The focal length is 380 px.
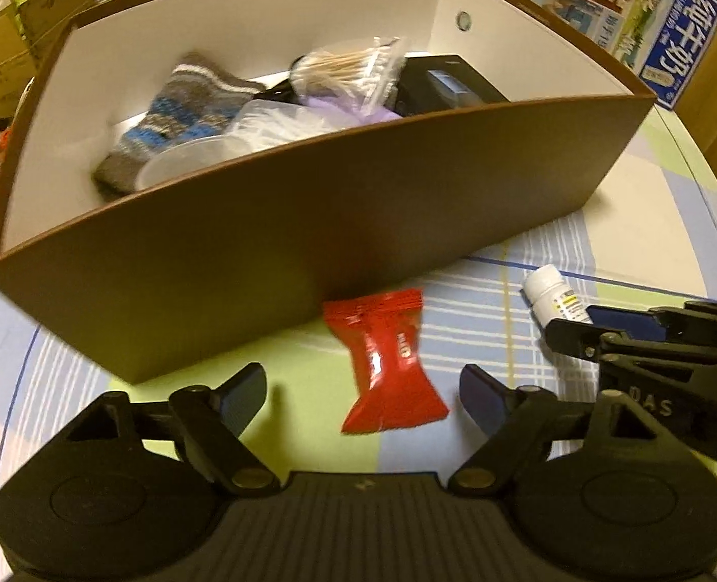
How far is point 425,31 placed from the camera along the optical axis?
0.327 metres

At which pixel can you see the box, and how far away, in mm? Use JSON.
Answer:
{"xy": [323, 239], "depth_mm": 141}

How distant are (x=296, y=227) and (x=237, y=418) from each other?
67 mm

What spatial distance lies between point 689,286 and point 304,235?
0.325 metres

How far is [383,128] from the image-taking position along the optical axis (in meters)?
0.104

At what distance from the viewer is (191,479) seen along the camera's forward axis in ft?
0.189

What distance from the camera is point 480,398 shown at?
0.416 ft

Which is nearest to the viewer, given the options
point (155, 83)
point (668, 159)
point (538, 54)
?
point (538, 54)

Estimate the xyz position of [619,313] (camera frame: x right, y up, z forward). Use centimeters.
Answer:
(14.4, -1.4, 17.4)

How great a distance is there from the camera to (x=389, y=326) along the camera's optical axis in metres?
0.175

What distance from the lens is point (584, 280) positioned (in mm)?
231

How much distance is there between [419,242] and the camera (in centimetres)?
18.2

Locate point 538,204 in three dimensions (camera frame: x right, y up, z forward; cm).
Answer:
(11.1, 5.3, 21.0)

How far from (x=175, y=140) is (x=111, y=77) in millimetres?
106

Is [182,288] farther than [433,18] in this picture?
No

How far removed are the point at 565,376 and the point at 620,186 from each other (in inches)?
8.32

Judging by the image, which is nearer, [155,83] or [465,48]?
[155,83]

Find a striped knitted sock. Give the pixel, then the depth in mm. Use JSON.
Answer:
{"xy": [185, 112], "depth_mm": 238}

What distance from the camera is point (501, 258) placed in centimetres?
23.3

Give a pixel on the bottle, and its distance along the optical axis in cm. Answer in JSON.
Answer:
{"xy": [546, 293], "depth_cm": 19.7}

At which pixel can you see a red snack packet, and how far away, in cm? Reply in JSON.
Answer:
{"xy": [388, 356], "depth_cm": 16.7}
